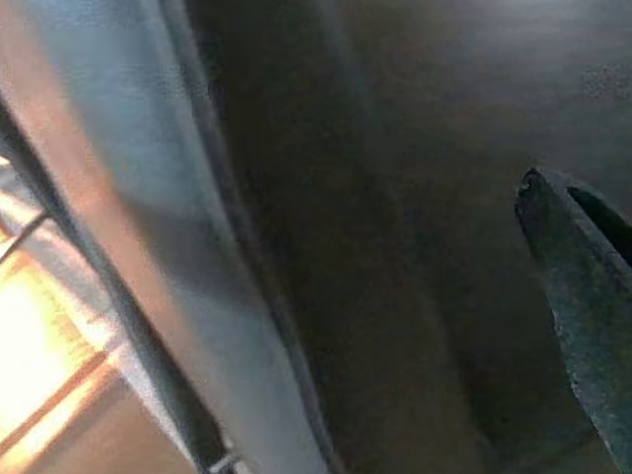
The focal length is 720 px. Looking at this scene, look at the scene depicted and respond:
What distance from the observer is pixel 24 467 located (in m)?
0.86

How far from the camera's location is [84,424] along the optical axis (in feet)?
2.92

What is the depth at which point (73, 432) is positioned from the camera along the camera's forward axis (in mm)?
885

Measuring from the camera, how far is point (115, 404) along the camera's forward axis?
0.91 meters

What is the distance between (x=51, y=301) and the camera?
1054 millimetres

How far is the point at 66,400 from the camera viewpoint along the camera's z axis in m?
0.92

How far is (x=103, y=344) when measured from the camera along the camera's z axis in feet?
3.21

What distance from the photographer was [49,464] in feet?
2.82

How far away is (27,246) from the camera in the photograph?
45.41 inches
